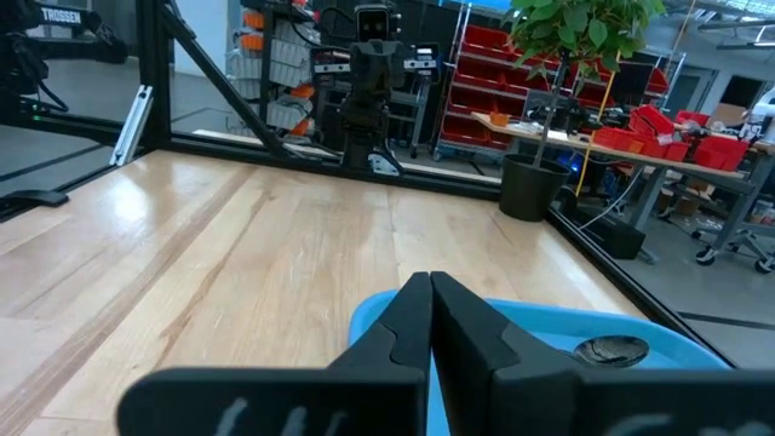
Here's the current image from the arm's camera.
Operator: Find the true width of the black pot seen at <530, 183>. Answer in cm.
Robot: 8.9
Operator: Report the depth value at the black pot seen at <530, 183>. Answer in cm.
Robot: 64.9
